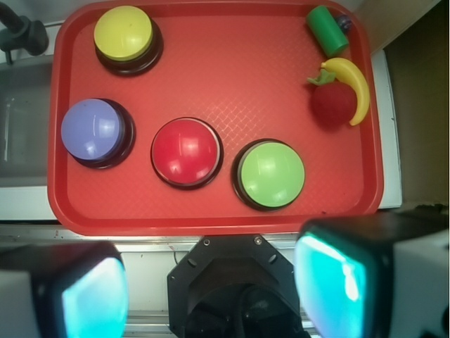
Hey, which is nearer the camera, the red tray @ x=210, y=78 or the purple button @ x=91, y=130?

purple button

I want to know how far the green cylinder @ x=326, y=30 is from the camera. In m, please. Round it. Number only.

0.28

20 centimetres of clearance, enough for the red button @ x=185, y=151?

yes

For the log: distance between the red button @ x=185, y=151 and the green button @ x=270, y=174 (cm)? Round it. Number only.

10

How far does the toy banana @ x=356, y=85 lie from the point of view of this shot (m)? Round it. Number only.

0.27

